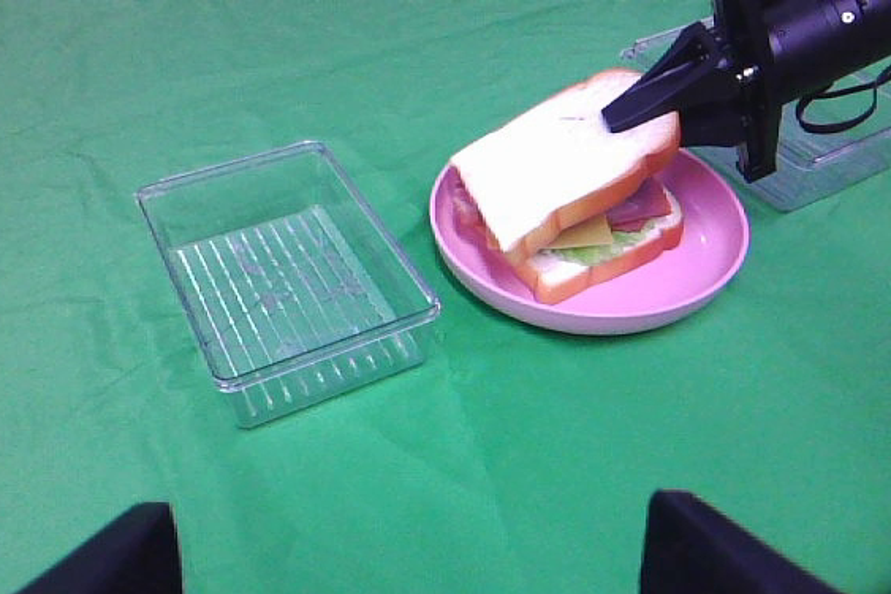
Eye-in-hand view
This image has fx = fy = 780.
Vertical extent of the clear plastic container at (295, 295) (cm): 5
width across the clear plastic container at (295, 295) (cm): 14
